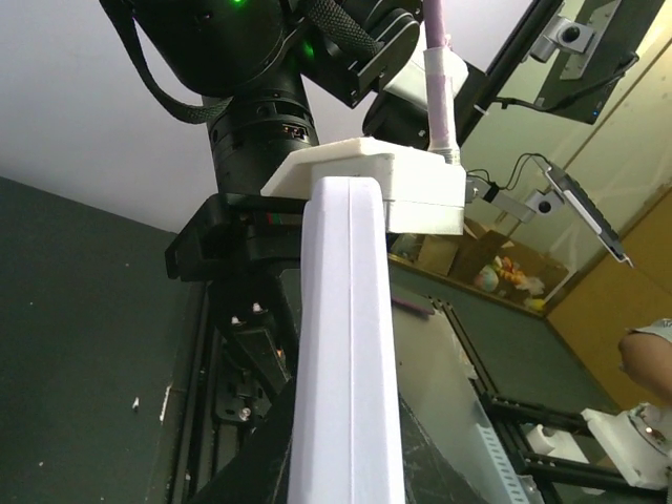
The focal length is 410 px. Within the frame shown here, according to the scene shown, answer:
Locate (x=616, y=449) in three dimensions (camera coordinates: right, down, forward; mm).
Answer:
(531, 371, 773)

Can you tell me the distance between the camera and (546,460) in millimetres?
695

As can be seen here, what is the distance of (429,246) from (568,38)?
2.511 meters

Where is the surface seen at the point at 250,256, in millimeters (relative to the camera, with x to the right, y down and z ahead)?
(-33, 1, 158)

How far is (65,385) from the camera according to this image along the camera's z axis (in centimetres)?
41.6

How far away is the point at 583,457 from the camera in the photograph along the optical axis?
78.2 centimetres

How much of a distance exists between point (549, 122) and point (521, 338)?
1.538 m

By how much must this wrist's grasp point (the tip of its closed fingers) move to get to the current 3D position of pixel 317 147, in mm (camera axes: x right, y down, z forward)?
(-8, -71, 51)

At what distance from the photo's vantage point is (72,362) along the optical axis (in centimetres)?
43.9

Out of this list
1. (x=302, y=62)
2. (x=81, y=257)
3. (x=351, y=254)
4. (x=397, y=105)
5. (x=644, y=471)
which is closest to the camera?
(x=351, y=254)

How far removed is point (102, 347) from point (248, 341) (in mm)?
369

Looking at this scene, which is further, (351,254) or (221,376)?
(221,376)

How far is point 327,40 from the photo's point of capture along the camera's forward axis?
210 millimetres

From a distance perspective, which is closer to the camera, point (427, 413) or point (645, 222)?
point (427, 413)

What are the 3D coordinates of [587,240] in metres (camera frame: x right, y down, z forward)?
(2.011, -0.110, 3.281)

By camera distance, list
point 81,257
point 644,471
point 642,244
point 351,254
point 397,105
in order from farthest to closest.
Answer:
1. point 642,244
2. point 644,471
3. point 81,257
4. point 397,105
5. point 351,254

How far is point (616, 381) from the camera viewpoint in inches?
112.84

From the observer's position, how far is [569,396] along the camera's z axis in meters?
2.677

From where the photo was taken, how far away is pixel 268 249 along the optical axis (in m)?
0.159

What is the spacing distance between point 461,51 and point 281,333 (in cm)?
66.4

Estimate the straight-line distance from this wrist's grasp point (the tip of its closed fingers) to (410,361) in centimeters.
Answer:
69.3

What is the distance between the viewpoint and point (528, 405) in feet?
2.610

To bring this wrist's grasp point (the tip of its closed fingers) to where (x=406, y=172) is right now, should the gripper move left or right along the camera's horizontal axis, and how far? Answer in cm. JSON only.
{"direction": "right", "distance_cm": 2.0}

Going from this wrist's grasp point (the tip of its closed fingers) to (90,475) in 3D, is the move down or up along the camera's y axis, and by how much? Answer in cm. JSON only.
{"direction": "down", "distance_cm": 16.5}

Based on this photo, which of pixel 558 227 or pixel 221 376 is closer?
pixel 221 376

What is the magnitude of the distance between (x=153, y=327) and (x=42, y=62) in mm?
423

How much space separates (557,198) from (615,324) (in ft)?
9.281
